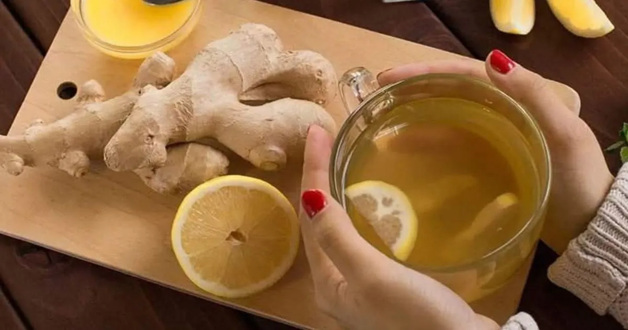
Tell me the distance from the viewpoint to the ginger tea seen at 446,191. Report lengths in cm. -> Roughly 60.2 centimetres.
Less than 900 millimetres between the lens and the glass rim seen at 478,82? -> yes
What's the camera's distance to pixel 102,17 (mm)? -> Pixel 102,17 sits about 698 millimetres away.
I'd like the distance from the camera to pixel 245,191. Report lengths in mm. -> It's about 637 millimetres away.
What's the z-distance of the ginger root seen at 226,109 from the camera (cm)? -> Roughly 64.7 centimetres from the viewpoint.
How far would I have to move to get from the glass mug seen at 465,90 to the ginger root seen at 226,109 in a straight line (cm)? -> Around 11.4 centimetres.
